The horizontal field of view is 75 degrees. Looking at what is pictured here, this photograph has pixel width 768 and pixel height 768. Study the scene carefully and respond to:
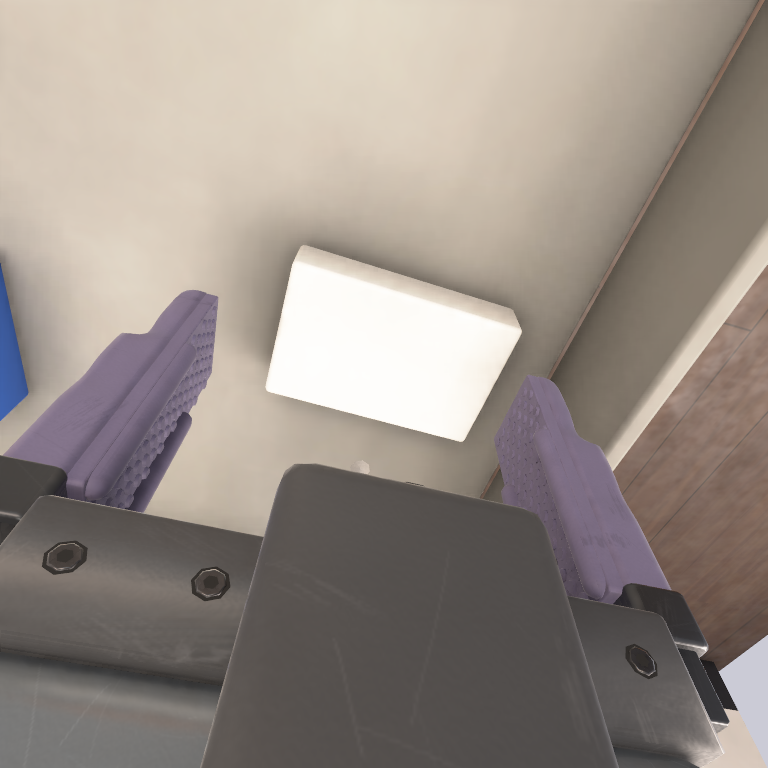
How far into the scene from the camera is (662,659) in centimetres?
7.3

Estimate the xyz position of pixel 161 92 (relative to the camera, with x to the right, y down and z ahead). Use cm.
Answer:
(-7.4, -9.7, 16.6)

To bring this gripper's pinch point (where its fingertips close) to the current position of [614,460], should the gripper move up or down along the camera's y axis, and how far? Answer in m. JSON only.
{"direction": "down", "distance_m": 0.030}

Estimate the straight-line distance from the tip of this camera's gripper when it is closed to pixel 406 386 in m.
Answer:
0.051

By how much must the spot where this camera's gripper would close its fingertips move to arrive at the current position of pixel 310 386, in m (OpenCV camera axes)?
(-0.025, 0.004, 0.049)

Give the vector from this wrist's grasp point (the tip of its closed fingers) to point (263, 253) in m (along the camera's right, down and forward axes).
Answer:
(-0.042, -0.048, 0.038)

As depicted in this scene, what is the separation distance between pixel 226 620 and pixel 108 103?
0.587 feet

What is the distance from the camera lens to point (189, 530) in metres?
0.069

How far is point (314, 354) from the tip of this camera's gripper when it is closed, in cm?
4.7

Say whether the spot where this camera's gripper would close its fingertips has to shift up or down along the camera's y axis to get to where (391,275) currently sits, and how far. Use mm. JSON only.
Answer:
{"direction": "up", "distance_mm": 39}

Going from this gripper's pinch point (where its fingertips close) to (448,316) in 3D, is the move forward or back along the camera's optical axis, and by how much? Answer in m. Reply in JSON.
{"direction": "forward", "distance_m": 0.030}

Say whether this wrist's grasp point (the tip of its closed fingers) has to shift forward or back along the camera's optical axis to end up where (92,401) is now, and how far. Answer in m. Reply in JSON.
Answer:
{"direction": "back", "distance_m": 0.061}

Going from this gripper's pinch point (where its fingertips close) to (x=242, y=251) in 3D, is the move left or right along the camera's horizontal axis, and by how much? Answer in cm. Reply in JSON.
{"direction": "left", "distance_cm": 5.0}

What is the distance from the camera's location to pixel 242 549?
69mm

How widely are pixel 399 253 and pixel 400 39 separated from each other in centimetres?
6.9

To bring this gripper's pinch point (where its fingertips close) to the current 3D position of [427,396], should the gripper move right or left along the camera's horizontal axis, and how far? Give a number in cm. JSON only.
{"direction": "right", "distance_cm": 2.3}

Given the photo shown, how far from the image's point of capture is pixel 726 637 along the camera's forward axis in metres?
1.359

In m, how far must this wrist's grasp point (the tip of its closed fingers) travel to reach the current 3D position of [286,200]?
0.076

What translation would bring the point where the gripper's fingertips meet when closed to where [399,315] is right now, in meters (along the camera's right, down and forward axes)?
(0.011, -0.022, 0.030)

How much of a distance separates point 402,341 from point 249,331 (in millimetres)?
69
